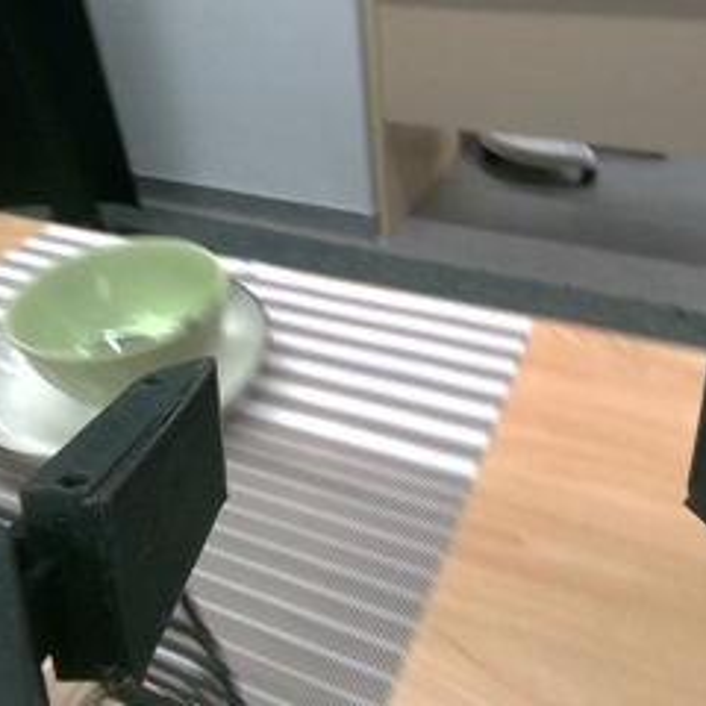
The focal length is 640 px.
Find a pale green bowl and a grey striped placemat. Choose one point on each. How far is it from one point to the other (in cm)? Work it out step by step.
Pale green bowl: at (116, 316), depth ≈ 41.6 cm
Grey striped placemat: at (366, 416), depth ≈ 38.3 cm
Difference across the image ≈ 17.6 cm
Depth difference = 41.6 - 38.3 = 3.3 cm
Straight-line distance = √(difference across the image² + depth difference²) = √(17.6² + 3.3²) = 17.9 cm
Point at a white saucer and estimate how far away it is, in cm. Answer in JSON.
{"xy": [25, 416], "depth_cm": 38.1}
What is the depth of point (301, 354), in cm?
42.9
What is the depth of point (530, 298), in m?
1.473
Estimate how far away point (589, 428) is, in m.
0.369
